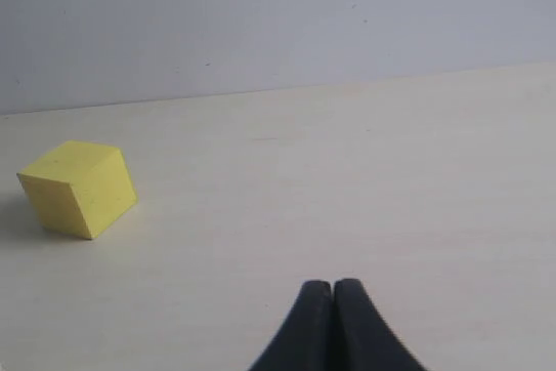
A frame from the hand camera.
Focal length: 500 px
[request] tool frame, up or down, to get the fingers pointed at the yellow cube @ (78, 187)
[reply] Down
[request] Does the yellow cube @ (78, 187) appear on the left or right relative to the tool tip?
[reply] Left
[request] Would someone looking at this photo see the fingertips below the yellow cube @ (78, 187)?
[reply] Yes
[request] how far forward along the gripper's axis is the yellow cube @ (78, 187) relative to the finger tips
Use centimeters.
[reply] Around 28.9 centimeters
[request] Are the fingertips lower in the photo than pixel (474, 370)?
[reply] No
